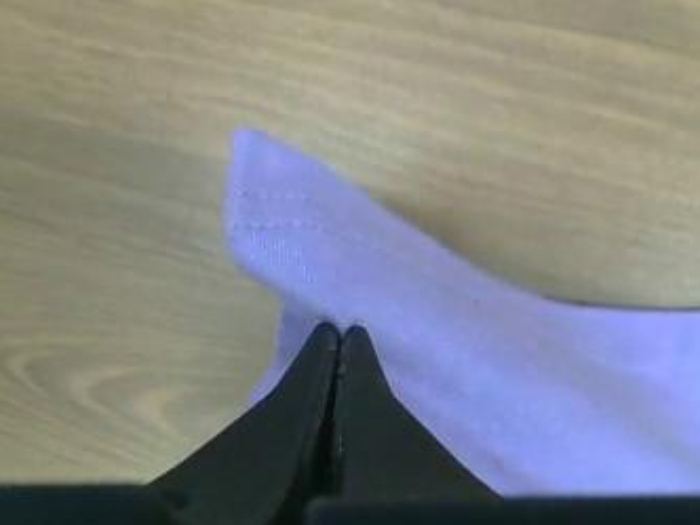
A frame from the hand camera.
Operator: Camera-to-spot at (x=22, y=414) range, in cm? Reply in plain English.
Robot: The distance between the lens and the spot at (x=22, y=414) is 25.9 cm.
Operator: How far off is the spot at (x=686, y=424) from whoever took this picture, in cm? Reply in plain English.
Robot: The spot at (x=686, y=424) sits 24.0 cm from the camera.
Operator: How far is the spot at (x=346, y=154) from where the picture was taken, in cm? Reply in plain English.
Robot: The spot at (x=346, y=154) has a depth from the camera of 25.0 cm.
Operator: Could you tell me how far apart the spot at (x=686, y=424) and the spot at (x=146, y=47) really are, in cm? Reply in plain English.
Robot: From the spot at (x=686, y=424) to the spot at (x=146, y=47) it is 19.8 cm.
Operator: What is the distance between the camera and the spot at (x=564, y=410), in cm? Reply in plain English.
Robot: From the lens, the spot at (x=564, y=410) is about 23.7 cm away.
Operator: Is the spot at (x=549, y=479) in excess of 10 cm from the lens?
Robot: yes
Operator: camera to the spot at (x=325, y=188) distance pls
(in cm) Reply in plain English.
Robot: From the lens, the spot at (x=325, y=188) is about 24.4 cm away.
